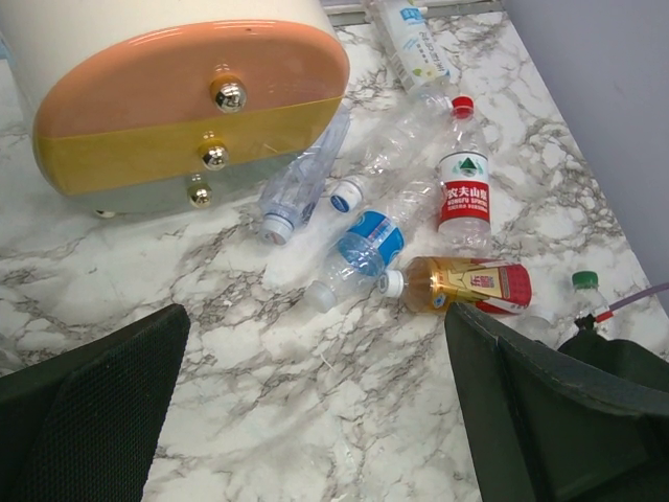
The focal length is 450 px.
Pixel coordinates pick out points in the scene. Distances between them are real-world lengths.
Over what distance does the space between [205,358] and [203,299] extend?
2.25 inches

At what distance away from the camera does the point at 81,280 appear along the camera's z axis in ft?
1.355

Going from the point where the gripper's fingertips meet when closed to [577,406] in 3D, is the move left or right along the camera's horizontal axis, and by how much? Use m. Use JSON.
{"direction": "right", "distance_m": 0.045}

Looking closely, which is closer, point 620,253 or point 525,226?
point 525,226

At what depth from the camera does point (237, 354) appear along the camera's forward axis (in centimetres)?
44.8

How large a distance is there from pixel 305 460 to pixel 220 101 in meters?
0.341

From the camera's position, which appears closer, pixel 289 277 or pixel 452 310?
pixel 452 310

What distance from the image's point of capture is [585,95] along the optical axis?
77.0 centimetres

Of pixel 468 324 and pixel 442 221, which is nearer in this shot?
pixel 468 324

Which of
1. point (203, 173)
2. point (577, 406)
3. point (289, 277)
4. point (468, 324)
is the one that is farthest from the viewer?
point (289, 277)

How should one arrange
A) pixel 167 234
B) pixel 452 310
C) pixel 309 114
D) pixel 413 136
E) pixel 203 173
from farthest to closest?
pixel 413 136 > pixel 167 234 > pixel 203 173 > pixel 309 114 > pixel 452 310

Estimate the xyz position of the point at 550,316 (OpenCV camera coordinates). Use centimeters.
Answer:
(30.0, 9.1, 62.2)

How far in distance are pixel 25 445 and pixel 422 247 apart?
528mm

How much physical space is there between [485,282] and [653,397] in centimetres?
45.0

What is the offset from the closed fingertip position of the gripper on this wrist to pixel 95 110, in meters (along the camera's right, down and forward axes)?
(-0.132, -0.102, 0.114)

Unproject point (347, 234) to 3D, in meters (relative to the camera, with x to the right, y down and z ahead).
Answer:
(0.014, -0.017, 0.485)

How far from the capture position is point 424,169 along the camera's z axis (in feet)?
1.904

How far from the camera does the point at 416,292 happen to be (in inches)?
19.76

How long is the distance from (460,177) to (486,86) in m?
0.246

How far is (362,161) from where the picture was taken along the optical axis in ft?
1.877

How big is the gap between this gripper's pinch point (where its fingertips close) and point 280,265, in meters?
0.347

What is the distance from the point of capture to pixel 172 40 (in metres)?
0.240

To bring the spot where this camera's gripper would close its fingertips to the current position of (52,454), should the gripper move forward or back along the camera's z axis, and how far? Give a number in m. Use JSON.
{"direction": "back", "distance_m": 0.071}

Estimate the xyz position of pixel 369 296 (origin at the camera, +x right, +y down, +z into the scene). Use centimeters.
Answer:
(4.1, 5.3, 52.4)

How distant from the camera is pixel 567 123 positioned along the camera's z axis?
2.658 feet

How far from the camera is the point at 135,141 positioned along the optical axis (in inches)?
12.04

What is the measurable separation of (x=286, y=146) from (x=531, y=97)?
529 mm
